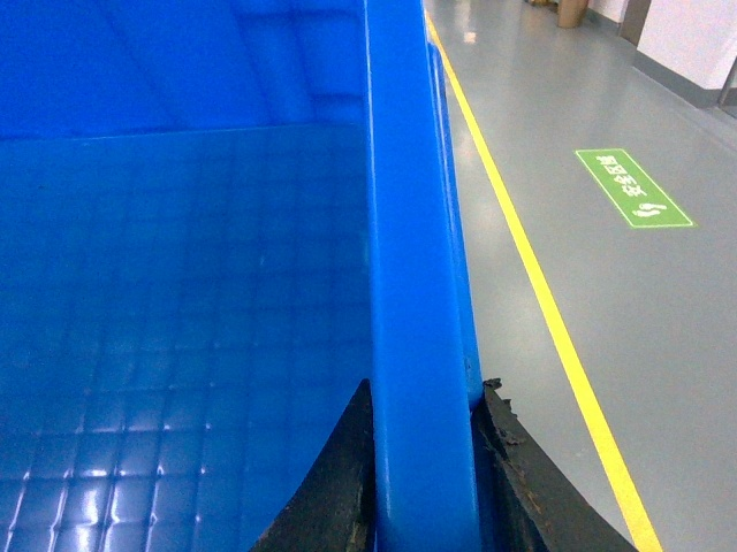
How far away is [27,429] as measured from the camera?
23.7cm

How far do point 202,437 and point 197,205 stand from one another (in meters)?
0.138

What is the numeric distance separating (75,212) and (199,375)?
0.138m

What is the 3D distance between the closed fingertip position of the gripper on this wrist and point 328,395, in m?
0.143

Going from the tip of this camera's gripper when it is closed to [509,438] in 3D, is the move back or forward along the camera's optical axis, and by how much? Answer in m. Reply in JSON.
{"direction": "back", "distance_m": 0.024}

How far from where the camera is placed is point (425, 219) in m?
0.086

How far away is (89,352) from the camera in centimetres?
25.1

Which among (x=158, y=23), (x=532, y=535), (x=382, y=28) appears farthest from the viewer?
(x=158, y=23)

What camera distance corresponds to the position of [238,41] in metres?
0.231

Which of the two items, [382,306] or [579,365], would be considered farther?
[579,365]

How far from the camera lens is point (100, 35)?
0.225 meters

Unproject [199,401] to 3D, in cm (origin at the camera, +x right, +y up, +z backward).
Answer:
(-9.2, -6.1, -23.8)

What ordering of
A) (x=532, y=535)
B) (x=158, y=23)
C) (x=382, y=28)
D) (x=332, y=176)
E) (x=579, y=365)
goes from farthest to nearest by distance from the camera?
(x=579, y=365) > (x=332, y=176) > (x=158, y=23) > (x=382, y=28) > (x=532, y=535)

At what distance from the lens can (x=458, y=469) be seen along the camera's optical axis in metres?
0.071

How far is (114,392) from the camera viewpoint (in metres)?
0.242

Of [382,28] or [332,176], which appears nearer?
[382,28]

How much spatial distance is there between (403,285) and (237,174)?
0.778 feet

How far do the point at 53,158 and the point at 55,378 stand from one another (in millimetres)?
147

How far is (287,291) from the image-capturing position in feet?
0.852

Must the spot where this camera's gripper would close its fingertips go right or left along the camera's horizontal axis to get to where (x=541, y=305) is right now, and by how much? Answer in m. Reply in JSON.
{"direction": "right", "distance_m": 0.565}

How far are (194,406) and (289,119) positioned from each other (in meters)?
0.180

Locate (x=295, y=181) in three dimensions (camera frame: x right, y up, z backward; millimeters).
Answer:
(-51, 64, -286)

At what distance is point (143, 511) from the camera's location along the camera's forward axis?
0.216 m

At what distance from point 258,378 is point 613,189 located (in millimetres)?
2320

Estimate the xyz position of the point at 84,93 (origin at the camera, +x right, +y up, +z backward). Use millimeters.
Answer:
(-169, 110, -264)

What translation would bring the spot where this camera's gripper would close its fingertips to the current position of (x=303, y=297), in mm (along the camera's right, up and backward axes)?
(-50, 16, -156)

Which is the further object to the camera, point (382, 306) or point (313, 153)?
point (313, 153)
